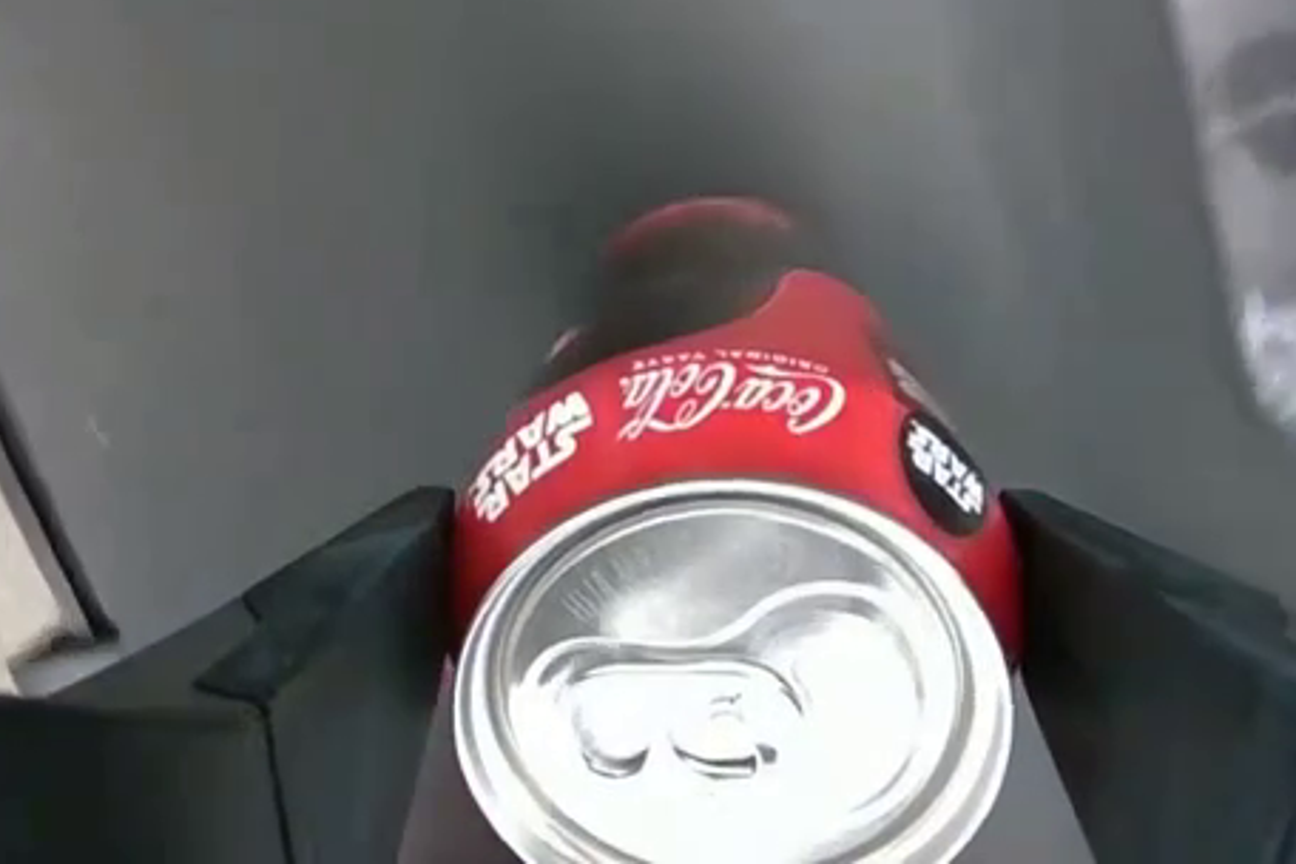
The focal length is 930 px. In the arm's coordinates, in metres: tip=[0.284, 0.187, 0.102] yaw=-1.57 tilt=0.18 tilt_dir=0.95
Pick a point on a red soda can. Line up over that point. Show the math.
Red soda can: at (714, 456)
Going straight down, the gripper lands at: (733, 515)
Gap right in the picture ≈ -0.002 m
Gap up in the picture ≈ 0.015 m
Picture right, in the arm's axes = (cos(yaw), sin(yaw)) = (cos(-1.57), sin(-1.57)) = (0.001, -1.000)
Picture up, in the arm's axes = (-sin(yaw), cos(yaw)) = (1.000, 0.001)
Move = gap right · picture right + gap up · picture up = -0.002 · (0.001, -1.000) + 0.015 · (1.000, 0.001) = (0.015, 0.002) m
New position = tip + move = (0.284, 0.187) + (0.015, 0.002) = (0.299, 0.189) m
Length of the move = √(0.015² + 0.002²) = 0.015 m
Lined up to begin with (within 0.02 m)? 0.015 < 0.02, so yes
